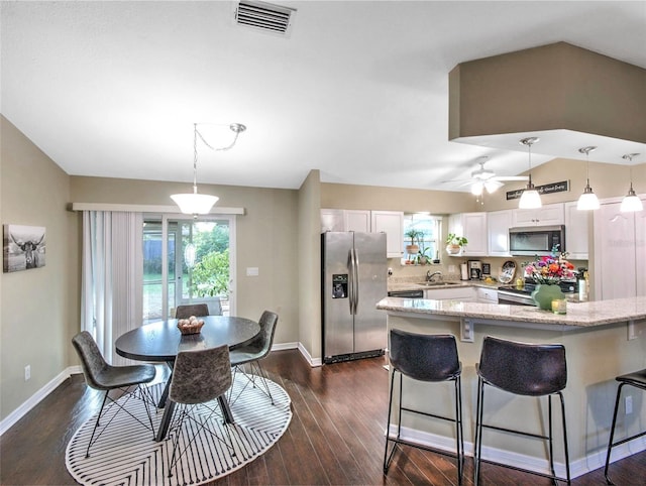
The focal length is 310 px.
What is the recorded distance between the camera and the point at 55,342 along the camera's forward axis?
11.5 ft

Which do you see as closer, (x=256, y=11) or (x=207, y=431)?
(x=256, y=11)

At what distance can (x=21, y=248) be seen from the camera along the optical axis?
2855 millimetres

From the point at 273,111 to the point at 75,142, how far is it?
2086 mm

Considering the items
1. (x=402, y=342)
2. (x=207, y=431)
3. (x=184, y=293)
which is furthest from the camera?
(x=184, y=293)

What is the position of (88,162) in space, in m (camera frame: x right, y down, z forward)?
(-2.67, -0.91, 3.55)

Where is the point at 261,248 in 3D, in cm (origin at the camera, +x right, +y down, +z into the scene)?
(-91, 8, 462)

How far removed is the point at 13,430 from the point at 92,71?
2990mm

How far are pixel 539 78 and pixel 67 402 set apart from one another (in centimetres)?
484

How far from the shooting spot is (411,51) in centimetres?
206

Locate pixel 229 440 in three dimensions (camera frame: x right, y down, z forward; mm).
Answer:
(-733, 1549, 2445)

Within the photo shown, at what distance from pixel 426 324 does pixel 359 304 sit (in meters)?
1.85

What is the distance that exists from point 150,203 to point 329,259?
2.46 metres

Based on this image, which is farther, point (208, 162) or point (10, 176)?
point (208, 162)

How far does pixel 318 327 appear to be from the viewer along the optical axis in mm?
4066

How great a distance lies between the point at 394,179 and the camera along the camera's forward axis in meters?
4.73

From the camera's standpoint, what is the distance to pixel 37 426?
106 inches

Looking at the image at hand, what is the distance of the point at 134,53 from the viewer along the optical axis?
2.02m

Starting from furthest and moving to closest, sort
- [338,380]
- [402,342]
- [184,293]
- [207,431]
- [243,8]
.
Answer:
[184,293] > [338,380] > [207,431] > [402,342] > [243,8]

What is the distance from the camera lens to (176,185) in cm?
420

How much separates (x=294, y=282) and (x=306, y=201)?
51.0 inches

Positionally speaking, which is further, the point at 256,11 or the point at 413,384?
the point at 413,384

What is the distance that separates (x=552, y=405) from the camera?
2066 mm
